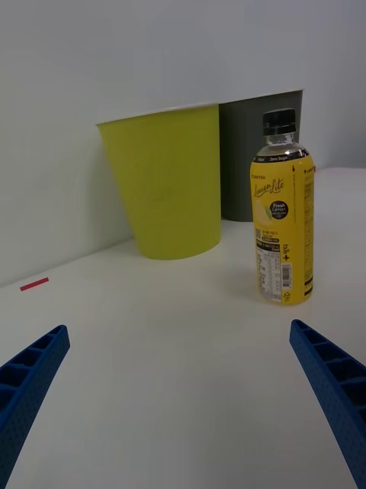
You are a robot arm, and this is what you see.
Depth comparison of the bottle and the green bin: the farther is the green bin.
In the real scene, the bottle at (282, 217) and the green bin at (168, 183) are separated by 20.2 centimeters, point to point.
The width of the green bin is 17.1 centimeters.
